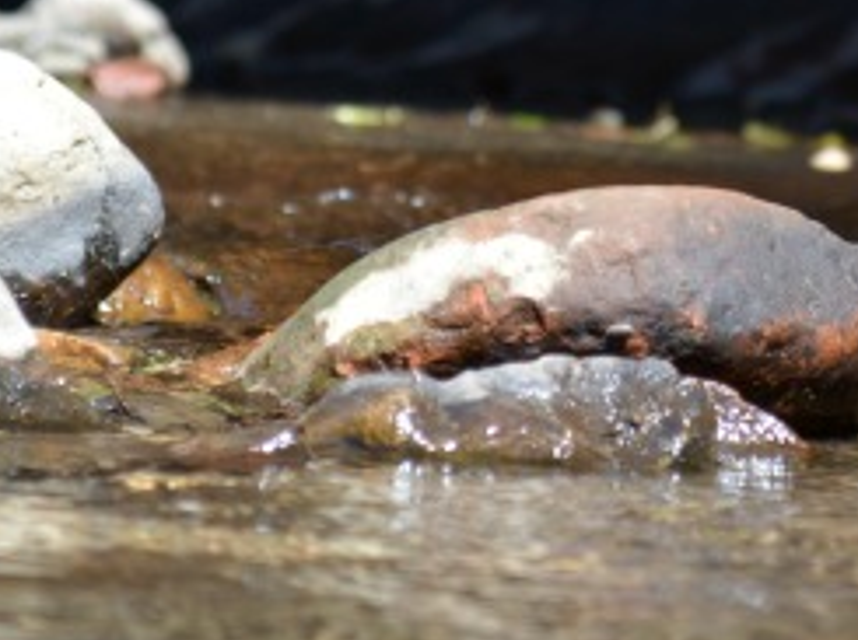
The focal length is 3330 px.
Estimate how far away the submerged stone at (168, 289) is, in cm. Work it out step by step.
Edges: (97, 312), (223, 310)
Physical size ≈ 25.2 cm
Size in pixels = √((223 - 97)² + (312 - 310)²) = 126 px
Depth = focal length × physical size / size in pixels = 3330 × 25.2 / 126 = 666.0 cm
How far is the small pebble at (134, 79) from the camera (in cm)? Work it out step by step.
Edges: (86, 82), (170, 79)
Physical size ≈ 37.4 cm
Size in pixels = √((170 - 86)² + (82 - 79)²) = 84 px
Depth = focal length × physical size / size in pixels = 3330 × 37.4 / 84 = 1482.6 cm
